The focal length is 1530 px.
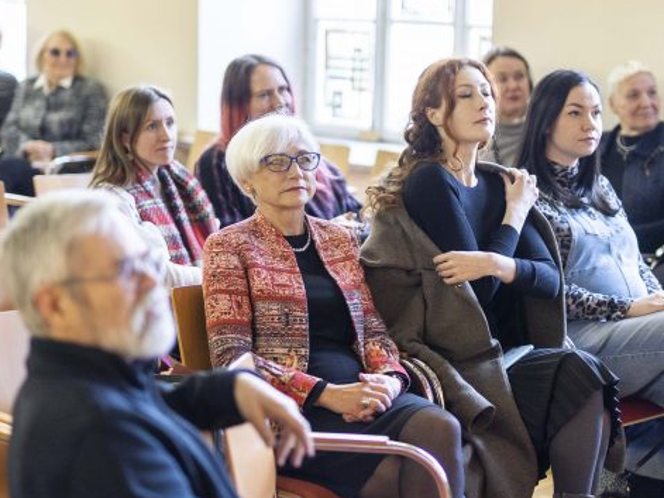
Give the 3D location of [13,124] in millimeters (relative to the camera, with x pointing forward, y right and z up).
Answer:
(7761, -1615, 629)

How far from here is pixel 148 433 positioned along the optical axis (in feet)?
6.93

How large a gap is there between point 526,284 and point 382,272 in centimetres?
37

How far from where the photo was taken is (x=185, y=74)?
752 centimetres

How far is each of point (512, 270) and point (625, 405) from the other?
52 cm

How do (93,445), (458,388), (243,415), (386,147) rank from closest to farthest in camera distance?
(93,445)
(243,415)
(458,388)
(386,147)

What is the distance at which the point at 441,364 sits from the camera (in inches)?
147

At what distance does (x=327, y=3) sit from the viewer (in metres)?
7.68

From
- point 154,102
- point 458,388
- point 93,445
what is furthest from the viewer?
point 154,102

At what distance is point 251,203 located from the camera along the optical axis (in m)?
4.95

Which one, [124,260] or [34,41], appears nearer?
[124,260]

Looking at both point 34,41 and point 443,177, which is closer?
point 443,177

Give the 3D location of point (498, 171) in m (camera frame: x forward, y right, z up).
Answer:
(4.07, 0.44, 0.21)

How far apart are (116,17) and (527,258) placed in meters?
4.33

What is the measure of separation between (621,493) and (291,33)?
3.94 meters

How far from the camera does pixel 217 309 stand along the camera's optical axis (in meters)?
3.50

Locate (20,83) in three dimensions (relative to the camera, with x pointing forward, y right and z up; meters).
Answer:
(8.00, -1.63, 0.86)

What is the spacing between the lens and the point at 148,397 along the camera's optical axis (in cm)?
220

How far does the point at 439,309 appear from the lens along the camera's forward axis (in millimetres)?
3813

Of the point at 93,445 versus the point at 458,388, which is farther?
the point at 458,388

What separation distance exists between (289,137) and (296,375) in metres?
0.60

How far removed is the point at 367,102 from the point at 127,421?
18.2 feet

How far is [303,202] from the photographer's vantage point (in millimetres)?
3670
